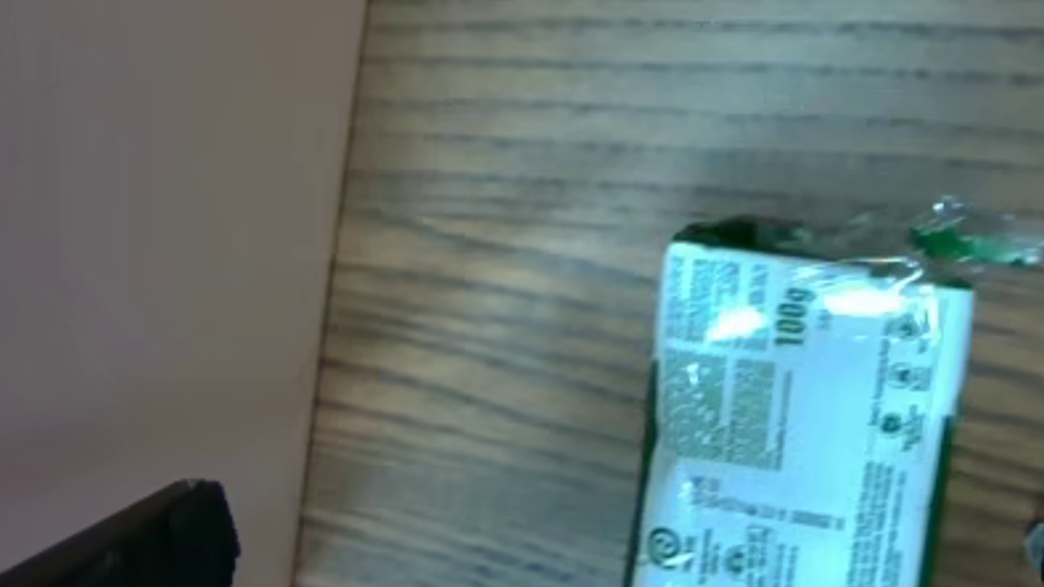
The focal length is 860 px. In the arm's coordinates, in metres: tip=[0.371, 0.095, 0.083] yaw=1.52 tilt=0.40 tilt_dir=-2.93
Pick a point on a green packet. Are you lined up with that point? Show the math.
Green packet: pixel (812, 329)
Going straight down, the gripper lands at: (667, 390)
Error right in the image ≈ 0.027 m
Error up in the image ≈ 0.012 m
Image right, in the arm's axes = (cos(yaw), sin(yaw)) = (cos(1.52), sin(1.52)) = (0.051, 0.999)
Image up, in the arm's axes = (-sin(yaw), cos(yaw)) = (-0.999, 0.051)
Move = error right * image right + error up * image up = 0.027 * (0.051, 0.999) + 0.012 * (-0.999, 0.051) = (-0.011, 0.028) m
New position = tip + move = (0.371, 0.095) + (-0.011, 0.028) = (0.360, 0.123) m
Length of the move = sqrt((-0.011)^2 + 0.028^2) = 0.030 m
Lined up (within 0.02 m)? 0.030 >= 0.02, so no
